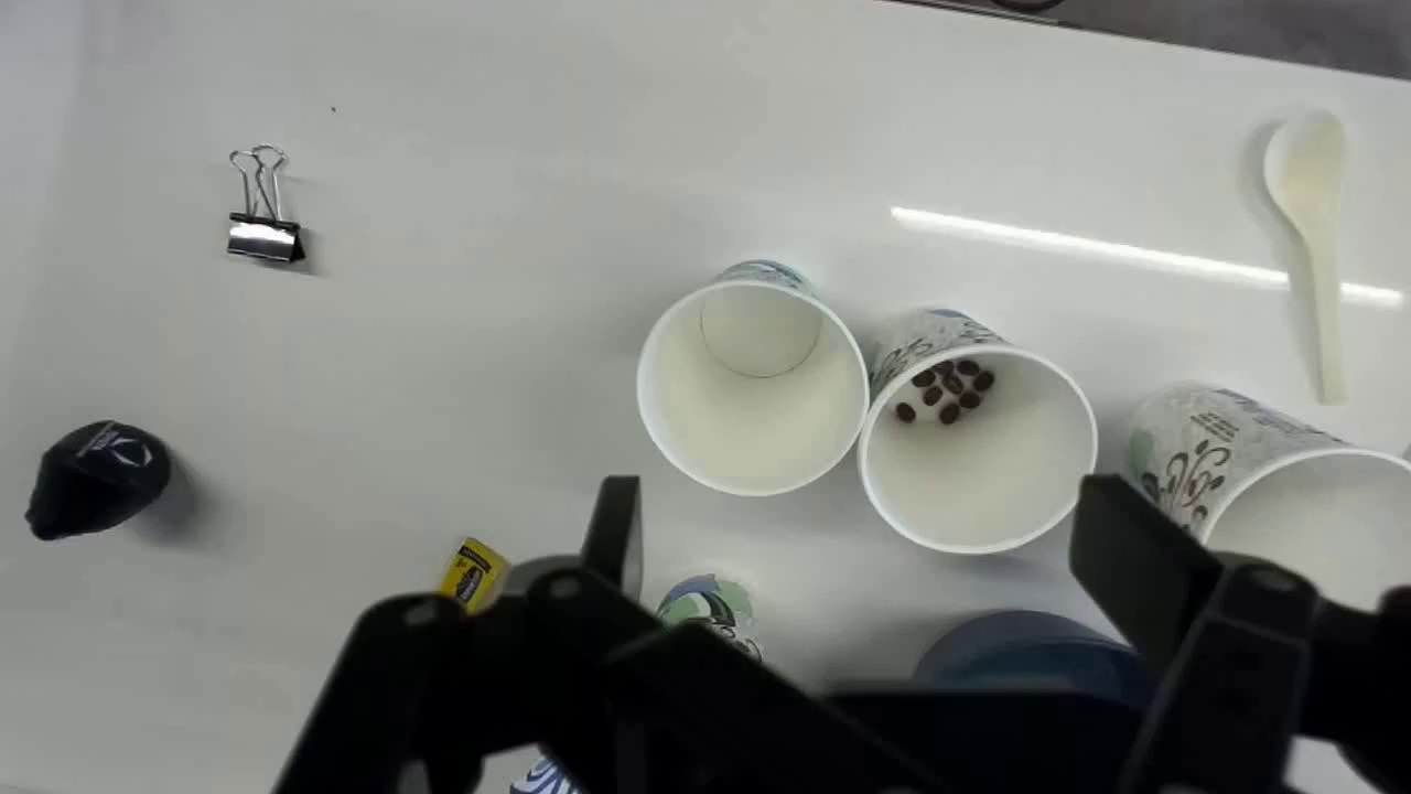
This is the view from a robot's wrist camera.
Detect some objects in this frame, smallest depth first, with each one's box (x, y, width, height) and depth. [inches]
- white paper cup: [1125, 383, 286, 226]; 12.3 in
- white paper cup: [859, 310, 238, 244]; 14.1 in
- white plastic spoon: [1264, 111, 82, 294]; 14.1 in
- black binder clip: [227, 144, 77, 120]; 16.0 in
- white paper cup: [637, 261, 231, 235]; 16.6 in
- dark blue bowl: [914, 611, 239, 98]; 18.3 in

